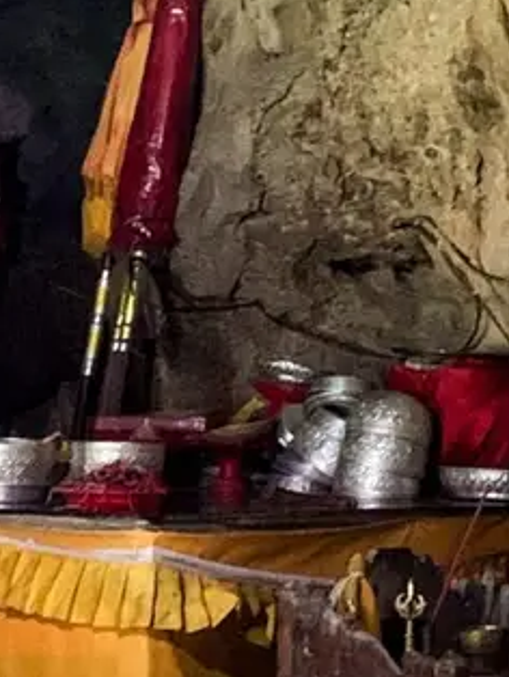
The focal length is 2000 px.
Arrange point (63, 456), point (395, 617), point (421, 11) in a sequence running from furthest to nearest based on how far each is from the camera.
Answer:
point (421, 11) → point (63, 456) → point (395, 617)

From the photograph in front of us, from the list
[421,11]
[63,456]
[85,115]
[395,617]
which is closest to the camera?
[395,617]

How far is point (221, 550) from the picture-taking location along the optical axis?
5021 millimetres

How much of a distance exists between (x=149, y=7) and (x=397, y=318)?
5.50 ft

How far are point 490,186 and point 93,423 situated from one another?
1.72 m

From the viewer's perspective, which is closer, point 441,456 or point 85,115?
point 441,456

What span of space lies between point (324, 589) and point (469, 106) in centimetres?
289

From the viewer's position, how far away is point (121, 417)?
6.70 meters

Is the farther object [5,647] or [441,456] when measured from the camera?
[441,456]

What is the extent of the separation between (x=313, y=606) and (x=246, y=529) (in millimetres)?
481

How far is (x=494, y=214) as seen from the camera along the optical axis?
720 centimetres

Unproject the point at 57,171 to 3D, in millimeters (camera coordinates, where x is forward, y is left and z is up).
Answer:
(10151, 1000, 848)

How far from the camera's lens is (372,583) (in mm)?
4920

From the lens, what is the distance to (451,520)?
231 inches

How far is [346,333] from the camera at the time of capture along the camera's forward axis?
757cm

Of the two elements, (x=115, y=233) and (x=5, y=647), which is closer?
(x=5, y=647)

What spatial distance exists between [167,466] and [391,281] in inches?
64.0

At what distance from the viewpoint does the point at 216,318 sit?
7.80 metres

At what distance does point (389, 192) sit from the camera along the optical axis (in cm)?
748

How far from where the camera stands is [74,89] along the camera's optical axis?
34.0 feet

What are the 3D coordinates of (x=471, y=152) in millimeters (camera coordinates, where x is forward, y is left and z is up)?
(7242, -791, 680)

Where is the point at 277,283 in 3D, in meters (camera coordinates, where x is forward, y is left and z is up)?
(7.66, -0.09, 0.21)

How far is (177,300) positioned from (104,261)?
1.22ft
